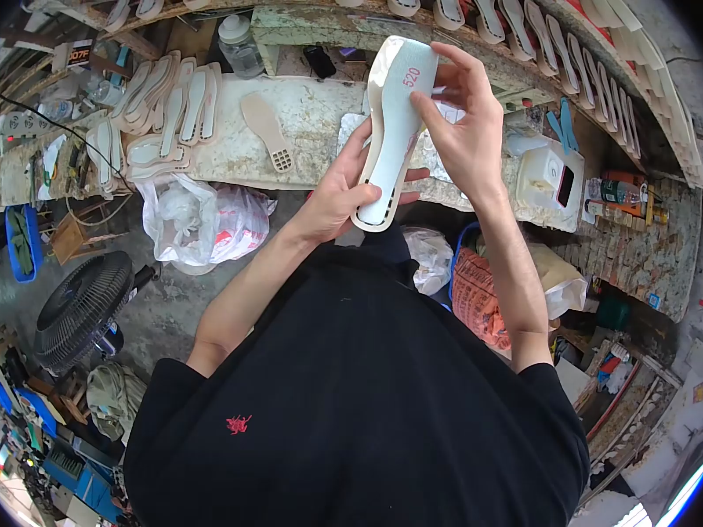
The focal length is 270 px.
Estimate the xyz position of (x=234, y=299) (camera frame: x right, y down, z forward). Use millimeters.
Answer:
(-157, 48, 339)

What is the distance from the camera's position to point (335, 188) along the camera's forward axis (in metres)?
0.288

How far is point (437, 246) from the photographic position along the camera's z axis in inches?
55.62

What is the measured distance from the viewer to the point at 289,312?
0.983 feet

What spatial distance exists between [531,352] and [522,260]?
0.440 feet

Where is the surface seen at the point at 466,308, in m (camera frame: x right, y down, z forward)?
(0.599, 0.233, 1.310)

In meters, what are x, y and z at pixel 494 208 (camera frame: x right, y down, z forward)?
(0.146, -0.056, 0.244)

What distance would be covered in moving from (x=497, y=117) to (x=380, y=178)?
14.7 cm

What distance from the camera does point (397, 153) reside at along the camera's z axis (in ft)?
0.927

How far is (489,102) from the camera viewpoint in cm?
18.4

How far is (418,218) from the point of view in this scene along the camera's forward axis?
4.826 ft

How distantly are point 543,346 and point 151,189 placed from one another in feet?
3.198

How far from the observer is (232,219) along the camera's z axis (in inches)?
35.93

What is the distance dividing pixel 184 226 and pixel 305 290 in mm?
606

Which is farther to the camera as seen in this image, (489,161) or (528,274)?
(528,274)

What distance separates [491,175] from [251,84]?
25.68 inches

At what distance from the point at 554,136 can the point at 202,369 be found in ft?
4.016

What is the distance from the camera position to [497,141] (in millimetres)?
209

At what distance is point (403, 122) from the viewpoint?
0.261 m
